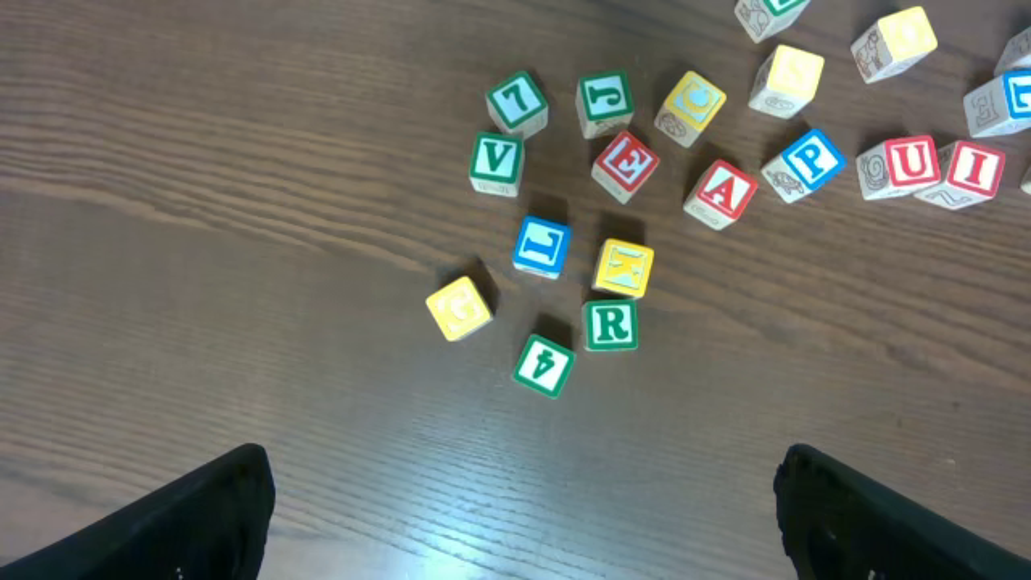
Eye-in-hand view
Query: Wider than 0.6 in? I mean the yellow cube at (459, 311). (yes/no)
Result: Yes
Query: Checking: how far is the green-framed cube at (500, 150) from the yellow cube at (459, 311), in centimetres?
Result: 10.3 cm
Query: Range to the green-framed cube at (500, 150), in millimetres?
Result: 327 mm
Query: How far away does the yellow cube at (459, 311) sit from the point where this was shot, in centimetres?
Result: 31.9 cm
